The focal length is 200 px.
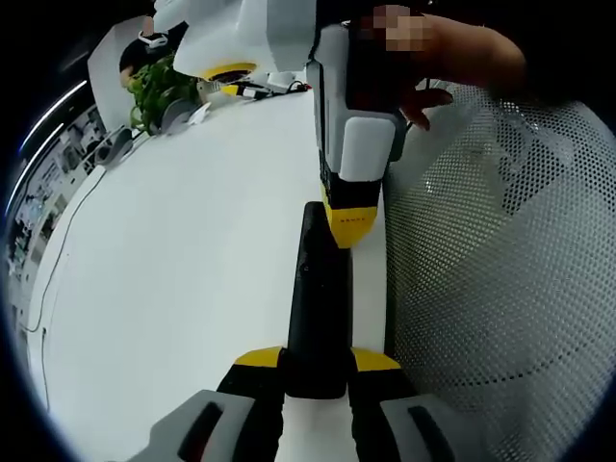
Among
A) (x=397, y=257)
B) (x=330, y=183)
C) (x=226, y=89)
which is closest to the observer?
(x=330, y=183)

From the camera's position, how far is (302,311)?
125 millimetres

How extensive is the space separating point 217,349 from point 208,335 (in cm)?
1.3

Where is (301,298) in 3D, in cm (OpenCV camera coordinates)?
(-1.0, 3.6, 13.0)

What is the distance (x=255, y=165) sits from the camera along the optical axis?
0.770 ft

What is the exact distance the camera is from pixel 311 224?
16.4 cm

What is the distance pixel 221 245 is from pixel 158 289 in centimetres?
7.9

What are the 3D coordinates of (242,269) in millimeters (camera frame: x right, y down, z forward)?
(-60, 21, 155)

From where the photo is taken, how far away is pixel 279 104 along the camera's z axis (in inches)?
15.17

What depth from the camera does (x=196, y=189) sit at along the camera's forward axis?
0.710 feet

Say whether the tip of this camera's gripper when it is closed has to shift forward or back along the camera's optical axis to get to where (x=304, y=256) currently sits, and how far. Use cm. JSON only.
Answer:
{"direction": "forward", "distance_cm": 2.3}

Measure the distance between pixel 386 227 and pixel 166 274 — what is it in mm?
213

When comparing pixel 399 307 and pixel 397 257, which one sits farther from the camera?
pixel 397 257

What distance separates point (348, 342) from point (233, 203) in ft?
0.556

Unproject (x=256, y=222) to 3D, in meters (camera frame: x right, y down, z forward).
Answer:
(-0.056, -0.019, 0.181)

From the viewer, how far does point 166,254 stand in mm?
164

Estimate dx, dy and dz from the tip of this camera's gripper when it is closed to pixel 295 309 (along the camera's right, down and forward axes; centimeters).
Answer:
(-1.1, -0.8, 0.2)

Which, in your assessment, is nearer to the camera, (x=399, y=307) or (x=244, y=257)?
(x=399, y=307)

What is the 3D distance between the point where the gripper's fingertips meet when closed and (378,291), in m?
0.052

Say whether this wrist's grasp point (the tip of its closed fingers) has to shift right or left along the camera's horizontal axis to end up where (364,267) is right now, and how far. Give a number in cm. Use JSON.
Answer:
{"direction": "right", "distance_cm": 3.9}

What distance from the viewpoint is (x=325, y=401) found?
9.9cm

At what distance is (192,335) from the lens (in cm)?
12.3

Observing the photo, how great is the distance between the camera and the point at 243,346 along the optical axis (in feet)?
0.397

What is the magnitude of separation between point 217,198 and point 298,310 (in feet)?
0.513

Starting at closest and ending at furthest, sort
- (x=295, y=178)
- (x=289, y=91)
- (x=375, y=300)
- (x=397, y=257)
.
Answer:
(x=375, y=300) → (x=397, y=257) → (x=295, y=178) → (x=289, y=91)

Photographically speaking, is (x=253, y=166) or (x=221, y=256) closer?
(x=221, y=256)

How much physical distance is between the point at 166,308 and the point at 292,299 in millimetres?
116
